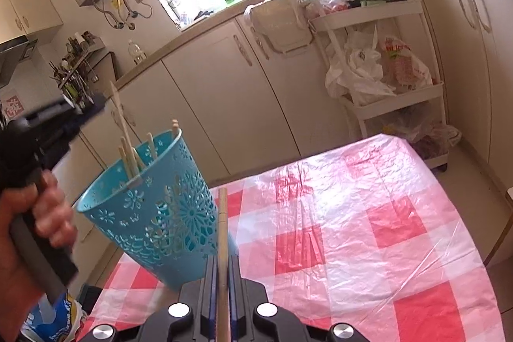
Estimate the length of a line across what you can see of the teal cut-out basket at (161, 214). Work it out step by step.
Real size ~ 10.5 cm
Opposite edges: (126, 253), (199, 172)
Size in the image = sqrt((199 - 126)**2 + (253 - 172)**2) = 109 px
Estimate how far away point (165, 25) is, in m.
1.220
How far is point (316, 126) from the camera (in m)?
0.939
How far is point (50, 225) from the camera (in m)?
0.168
